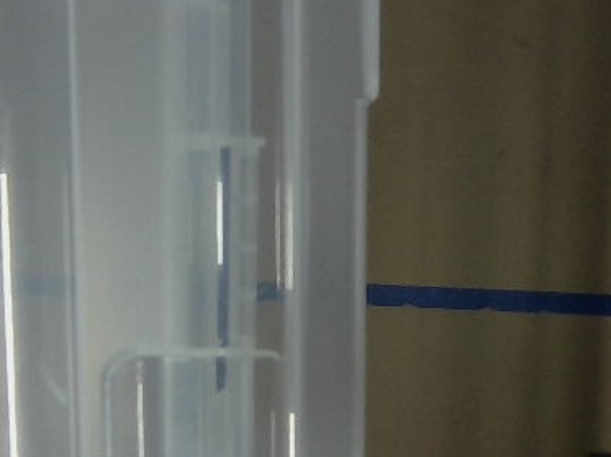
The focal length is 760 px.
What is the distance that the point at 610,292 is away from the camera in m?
0.35

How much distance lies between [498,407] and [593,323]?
0.187 ft

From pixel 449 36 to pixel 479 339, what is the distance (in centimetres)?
13.6

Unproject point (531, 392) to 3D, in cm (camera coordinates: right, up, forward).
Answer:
(10.3, -7.5, 35.2)

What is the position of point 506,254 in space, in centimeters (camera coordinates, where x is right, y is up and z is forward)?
(9.0, -1.2, 34.3)

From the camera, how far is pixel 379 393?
0.35 m

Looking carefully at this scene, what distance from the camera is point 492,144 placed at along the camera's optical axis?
33.5cm

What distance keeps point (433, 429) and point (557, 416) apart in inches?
2.25

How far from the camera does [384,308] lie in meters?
0.35

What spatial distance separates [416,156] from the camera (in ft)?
1.10

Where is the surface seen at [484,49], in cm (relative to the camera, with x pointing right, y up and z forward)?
(7.7, 7.7, 32.9)

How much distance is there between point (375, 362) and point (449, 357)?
0.03m

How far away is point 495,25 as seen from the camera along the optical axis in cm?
32.7

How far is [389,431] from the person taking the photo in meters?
0.35

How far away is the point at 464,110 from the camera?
0.33 metres

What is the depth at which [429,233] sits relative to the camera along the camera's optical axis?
34.1cm

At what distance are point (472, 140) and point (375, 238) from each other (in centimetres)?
6.1

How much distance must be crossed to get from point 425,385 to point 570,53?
0.528 ft
